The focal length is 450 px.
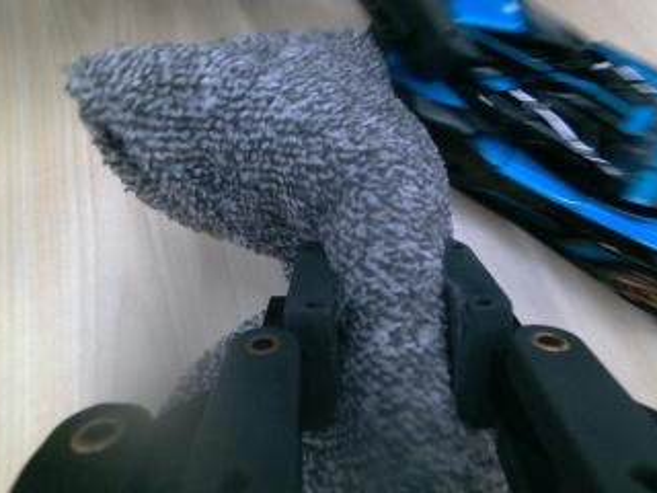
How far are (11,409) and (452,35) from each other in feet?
0.641

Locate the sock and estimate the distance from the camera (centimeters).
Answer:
[319,194], 8.9 centimeters

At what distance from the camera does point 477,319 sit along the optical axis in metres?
0.071

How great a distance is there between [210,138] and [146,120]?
1.3 centimetres

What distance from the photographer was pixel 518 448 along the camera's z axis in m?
0.065

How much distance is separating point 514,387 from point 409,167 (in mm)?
44

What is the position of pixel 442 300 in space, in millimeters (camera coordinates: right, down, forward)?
(21, 10, 81)

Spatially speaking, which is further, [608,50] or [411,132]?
[608,50]

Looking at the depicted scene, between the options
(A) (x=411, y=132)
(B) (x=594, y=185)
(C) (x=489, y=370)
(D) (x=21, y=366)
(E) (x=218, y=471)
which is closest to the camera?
(E) (x=218, y=471)

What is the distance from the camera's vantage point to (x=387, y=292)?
7.9 cm

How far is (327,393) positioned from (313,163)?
43 millimetres

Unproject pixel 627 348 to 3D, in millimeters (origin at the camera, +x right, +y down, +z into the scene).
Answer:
(98, 33, 142)

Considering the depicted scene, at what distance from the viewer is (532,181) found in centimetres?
14.3

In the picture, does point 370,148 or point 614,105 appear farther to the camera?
point 614,105

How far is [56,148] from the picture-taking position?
7.80 inches

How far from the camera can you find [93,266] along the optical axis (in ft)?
0.569

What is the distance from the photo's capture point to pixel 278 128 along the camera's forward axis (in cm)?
8.9

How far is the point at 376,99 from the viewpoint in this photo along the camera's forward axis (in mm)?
95
